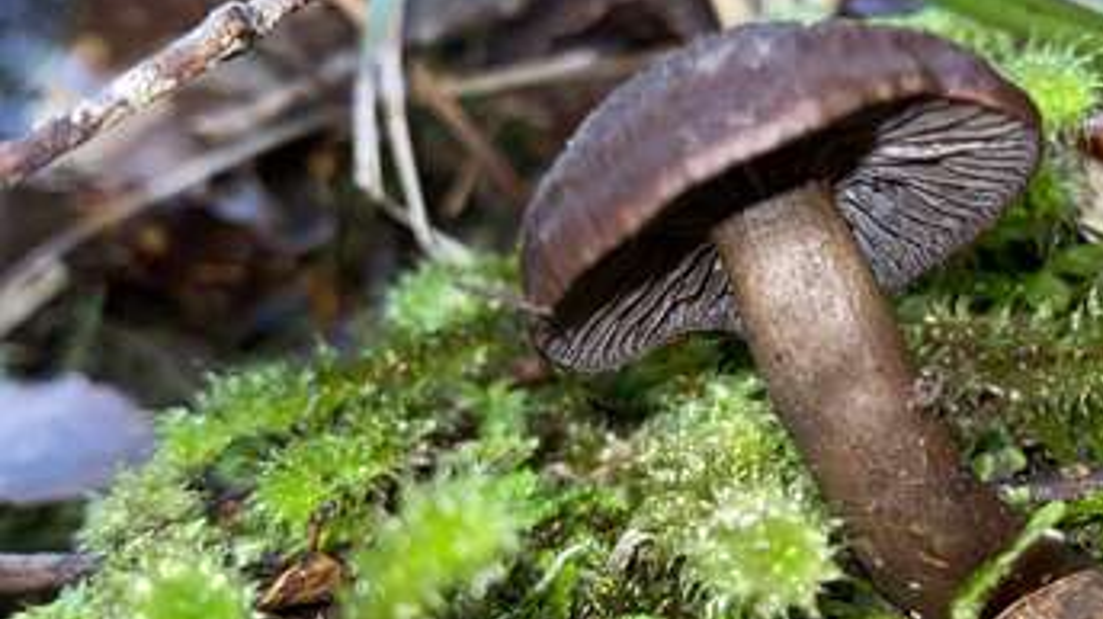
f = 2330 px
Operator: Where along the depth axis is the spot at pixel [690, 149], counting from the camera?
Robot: Approximately 15.3 cm.
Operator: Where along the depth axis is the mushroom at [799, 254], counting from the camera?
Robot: Approximately 17.6 cm.
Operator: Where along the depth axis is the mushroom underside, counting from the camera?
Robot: Approximately 19.1 cm.
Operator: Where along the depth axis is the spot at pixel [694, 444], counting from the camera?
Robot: Approximately 18.7 cm.
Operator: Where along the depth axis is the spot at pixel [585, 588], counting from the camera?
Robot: Approximately 17.8 cm.
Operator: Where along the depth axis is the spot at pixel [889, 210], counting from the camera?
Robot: Approximately 19.3 cm.
